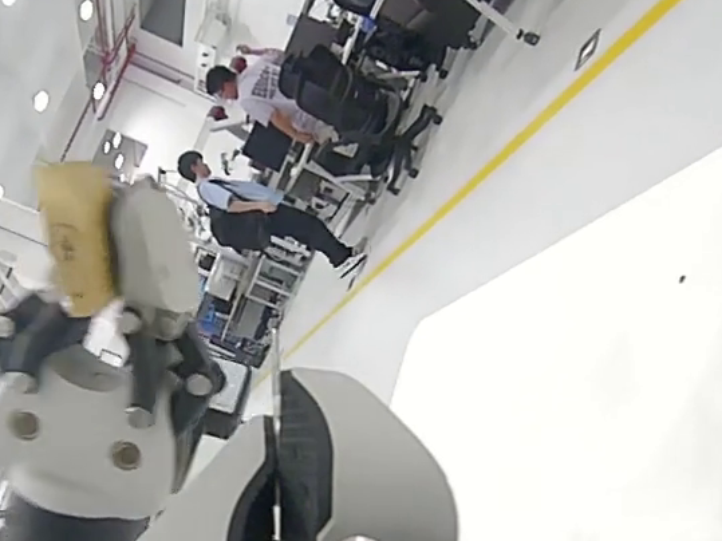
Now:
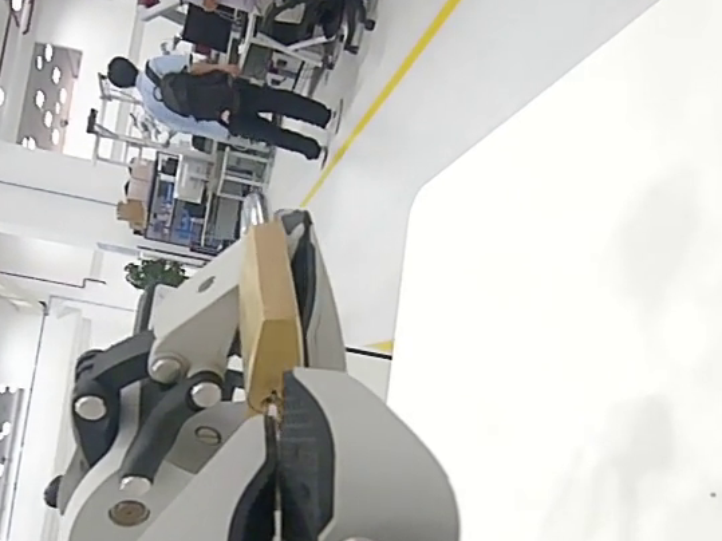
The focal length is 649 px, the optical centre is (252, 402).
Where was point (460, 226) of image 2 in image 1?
[457, 358]
